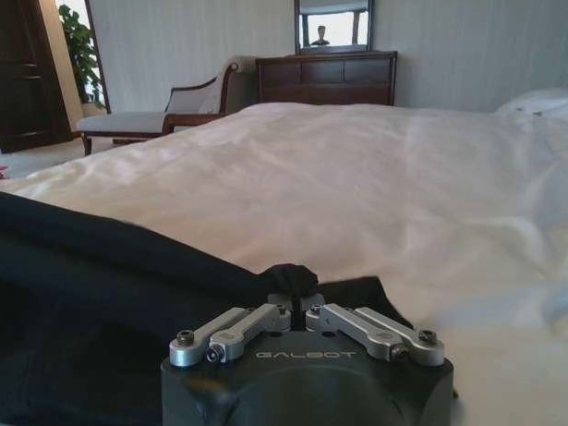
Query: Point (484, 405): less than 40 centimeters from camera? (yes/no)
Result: yes
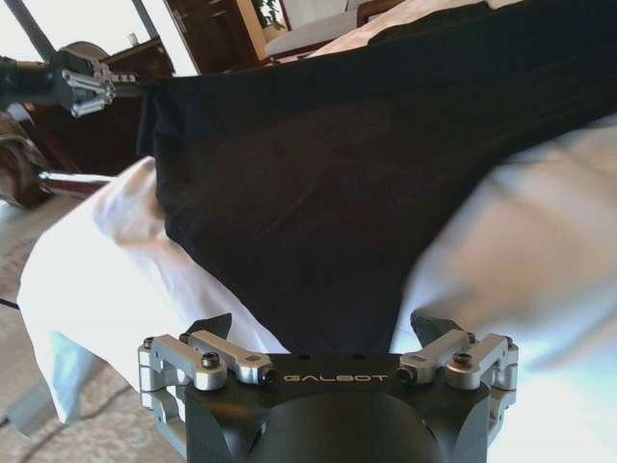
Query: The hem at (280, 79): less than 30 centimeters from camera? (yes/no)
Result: no
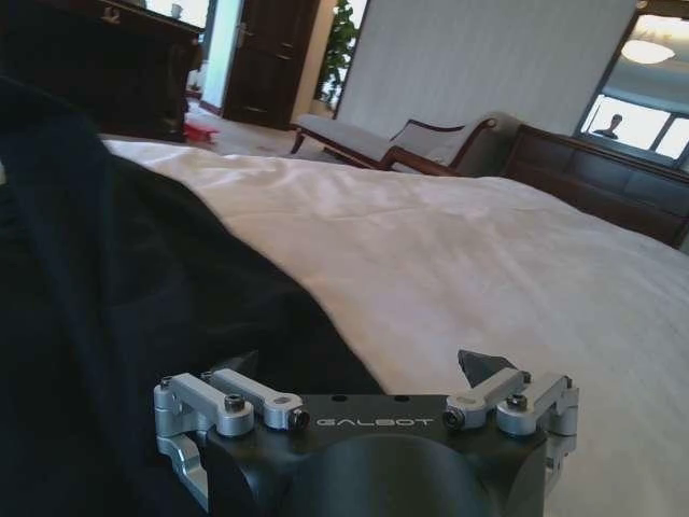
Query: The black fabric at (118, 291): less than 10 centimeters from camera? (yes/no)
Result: no
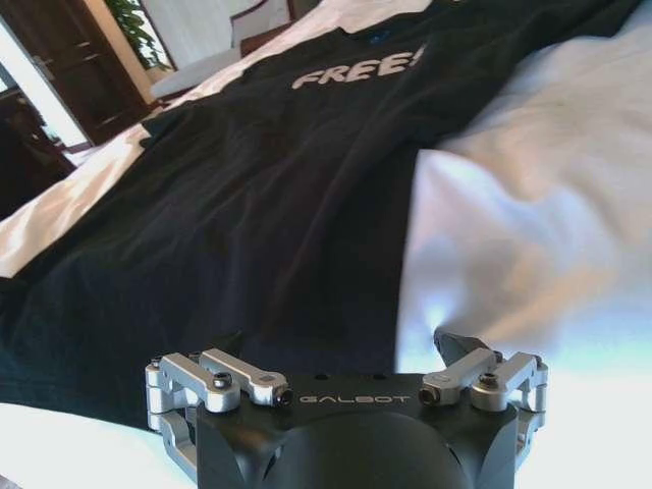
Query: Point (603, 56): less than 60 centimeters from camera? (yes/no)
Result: yes
